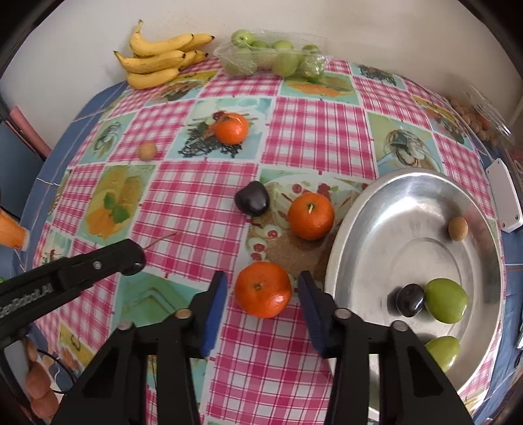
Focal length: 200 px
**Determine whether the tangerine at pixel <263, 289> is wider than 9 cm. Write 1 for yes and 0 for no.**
0

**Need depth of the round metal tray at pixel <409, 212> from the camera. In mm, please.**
159 mm

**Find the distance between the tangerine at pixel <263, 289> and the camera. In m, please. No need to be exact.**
0.12 m

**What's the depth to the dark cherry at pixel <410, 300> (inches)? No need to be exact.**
5 in

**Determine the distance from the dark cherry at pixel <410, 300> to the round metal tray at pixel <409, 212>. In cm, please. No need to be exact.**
9 cm

